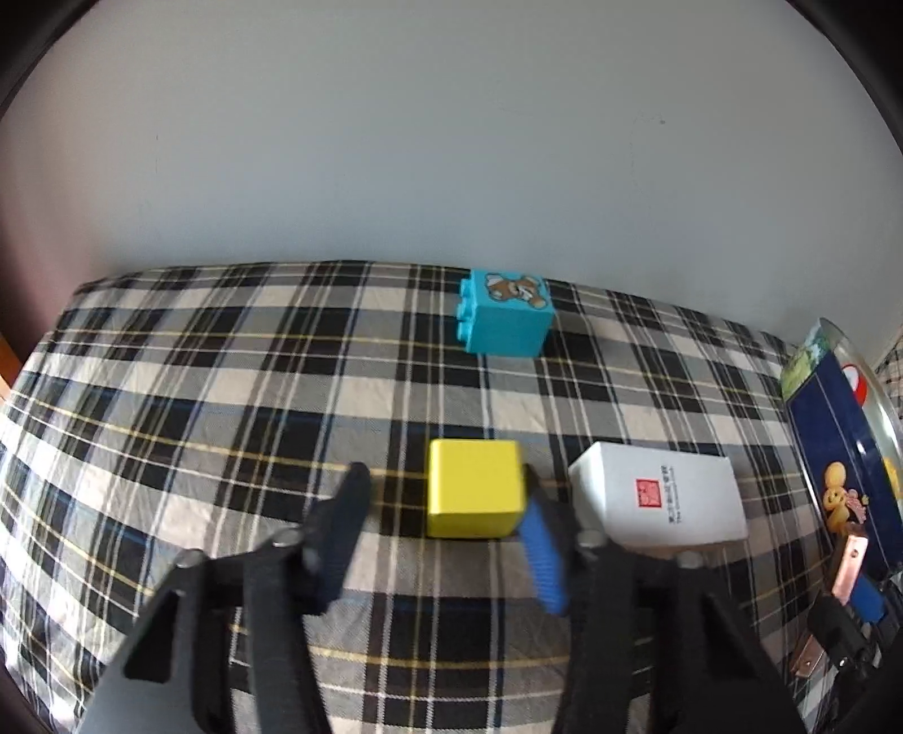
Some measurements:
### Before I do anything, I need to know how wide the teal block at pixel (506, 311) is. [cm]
4.5cm

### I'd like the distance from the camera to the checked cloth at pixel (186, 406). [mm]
133mm

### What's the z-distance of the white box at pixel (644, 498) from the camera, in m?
0.100m

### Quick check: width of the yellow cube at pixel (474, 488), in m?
0.030m

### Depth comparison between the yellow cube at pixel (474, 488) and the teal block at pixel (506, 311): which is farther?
the teal block

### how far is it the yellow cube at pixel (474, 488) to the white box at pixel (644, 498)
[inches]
2.4in

